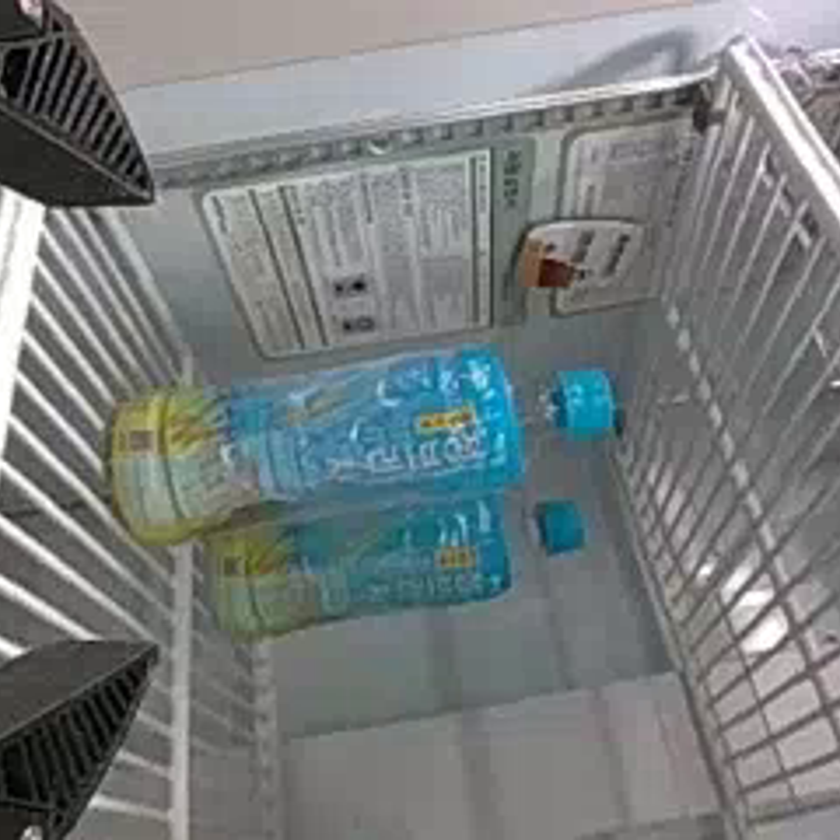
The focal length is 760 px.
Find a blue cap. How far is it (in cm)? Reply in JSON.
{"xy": [582, 390], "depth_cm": 32.5}
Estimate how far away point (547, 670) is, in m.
0.524
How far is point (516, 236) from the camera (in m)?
0.412
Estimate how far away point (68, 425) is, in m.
0.274
